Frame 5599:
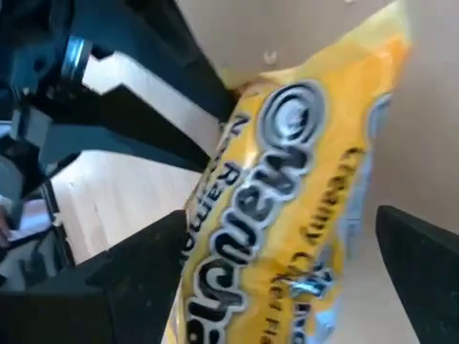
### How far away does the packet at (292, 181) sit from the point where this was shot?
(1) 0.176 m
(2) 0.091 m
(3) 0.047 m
2

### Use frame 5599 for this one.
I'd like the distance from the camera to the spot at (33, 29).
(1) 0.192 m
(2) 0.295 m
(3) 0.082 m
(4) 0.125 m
4

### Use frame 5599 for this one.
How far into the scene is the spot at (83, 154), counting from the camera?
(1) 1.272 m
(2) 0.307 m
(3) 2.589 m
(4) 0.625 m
2

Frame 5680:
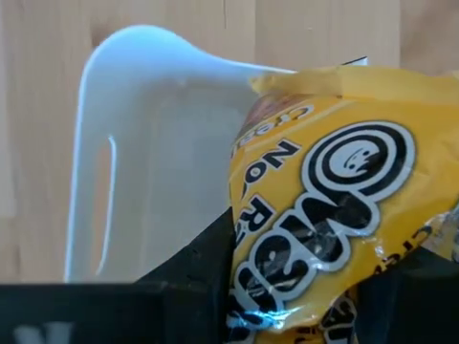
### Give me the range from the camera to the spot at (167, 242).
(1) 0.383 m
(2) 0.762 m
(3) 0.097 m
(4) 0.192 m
4

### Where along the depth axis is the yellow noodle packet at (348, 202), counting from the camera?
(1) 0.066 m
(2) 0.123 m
1

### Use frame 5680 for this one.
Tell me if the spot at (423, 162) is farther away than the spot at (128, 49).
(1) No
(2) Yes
1

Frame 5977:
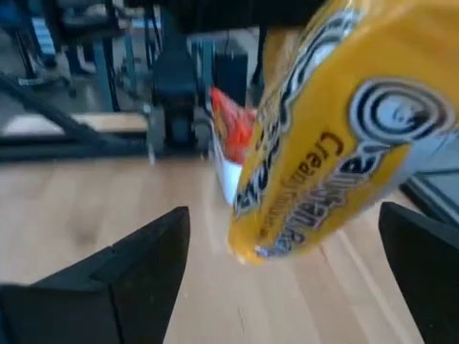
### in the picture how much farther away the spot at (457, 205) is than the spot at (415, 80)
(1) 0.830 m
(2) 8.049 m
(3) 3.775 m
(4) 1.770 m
4

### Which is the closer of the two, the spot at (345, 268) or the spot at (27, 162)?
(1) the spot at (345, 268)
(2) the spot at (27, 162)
1

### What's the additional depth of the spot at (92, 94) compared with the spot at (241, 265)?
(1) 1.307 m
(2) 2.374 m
2

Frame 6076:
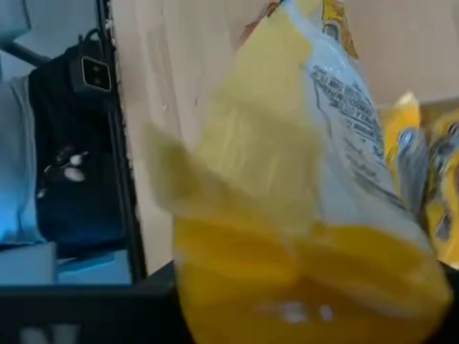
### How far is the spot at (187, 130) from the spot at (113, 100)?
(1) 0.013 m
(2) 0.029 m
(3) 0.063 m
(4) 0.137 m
4

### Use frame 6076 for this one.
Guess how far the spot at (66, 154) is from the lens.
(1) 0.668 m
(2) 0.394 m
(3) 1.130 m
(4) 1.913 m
1

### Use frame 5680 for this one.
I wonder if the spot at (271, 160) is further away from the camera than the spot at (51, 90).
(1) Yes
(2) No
2

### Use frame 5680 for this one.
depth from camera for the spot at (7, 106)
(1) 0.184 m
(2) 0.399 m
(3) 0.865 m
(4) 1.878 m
1

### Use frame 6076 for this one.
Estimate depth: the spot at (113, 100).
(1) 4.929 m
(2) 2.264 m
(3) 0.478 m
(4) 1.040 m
3

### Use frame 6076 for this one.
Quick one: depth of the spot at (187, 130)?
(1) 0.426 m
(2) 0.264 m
1

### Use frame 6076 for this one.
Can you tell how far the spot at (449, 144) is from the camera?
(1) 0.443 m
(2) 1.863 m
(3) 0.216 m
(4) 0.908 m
3

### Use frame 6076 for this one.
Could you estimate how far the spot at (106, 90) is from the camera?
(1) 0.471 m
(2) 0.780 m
1

